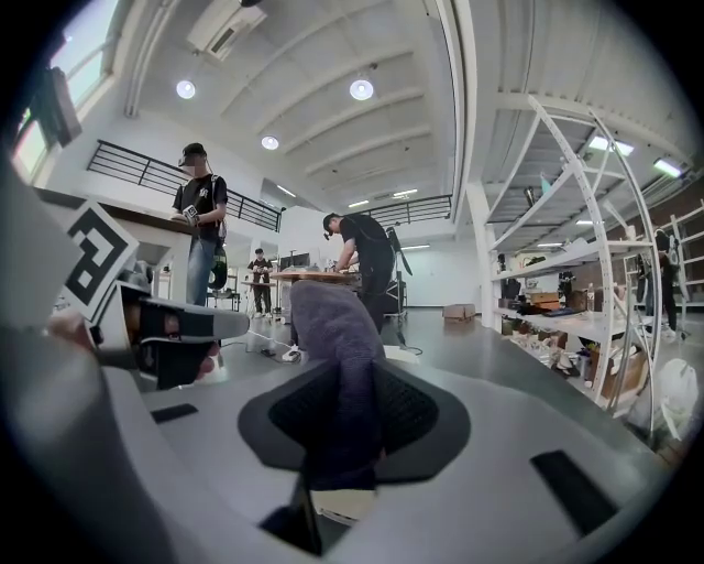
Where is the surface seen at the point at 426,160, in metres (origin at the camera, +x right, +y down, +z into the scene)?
(2.858, -4.513, 5.379)

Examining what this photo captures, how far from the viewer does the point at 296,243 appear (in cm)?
504.0

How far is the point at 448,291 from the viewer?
506.5 centimetres

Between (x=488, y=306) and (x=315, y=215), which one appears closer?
(x=488, y=306)

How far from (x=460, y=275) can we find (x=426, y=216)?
2262mm

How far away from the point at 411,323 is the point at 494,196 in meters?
2.944

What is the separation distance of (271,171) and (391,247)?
6403 millimetres

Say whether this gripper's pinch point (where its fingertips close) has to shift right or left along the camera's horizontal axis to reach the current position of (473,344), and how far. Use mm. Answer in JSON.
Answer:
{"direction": "right", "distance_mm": 1252}

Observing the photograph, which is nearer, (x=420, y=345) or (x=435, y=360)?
(x=435, y=360)

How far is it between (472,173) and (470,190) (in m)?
0.302

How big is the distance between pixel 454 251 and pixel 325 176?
20.268 feet

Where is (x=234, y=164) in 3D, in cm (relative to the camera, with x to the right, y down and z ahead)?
(-396.5, -374.9, 424.6)

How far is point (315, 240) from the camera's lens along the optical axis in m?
4.705

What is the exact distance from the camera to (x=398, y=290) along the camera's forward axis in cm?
272.7

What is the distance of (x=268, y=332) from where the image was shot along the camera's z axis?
2.178 metres

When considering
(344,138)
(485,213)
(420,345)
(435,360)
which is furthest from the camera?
(344,138)

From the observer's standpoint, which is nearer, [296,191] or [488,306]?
[488,306]

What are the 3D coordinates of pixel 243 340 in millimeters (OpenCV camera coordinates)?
(-1246, 739, 1624)

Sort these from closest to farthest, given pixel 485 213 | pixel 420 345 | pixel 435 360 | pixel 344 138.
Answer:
pixel 435 360 < pixel 420 345 < pixel 485 213 < pixel 344 138

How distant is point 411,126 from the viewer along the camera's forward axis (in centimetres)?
406.9

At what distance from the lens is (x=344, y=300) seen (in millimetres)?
120

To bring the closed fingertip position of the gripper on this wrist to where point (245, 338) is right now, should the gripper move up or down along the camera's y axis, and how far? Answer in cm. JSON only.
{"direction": "down", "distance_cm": 69.4}

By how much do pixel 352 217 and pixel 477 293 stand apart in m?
5.142

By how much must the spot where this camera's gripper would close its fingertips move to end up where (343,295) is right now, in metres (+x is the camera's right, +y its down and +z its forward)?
(0.000, -0.038, 0.017)

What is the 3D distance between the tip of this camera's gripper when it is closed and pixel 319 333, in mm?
21

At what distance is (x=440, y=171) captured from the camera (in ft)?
17.918

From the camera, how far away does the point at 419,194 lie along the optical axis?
728.3 cm
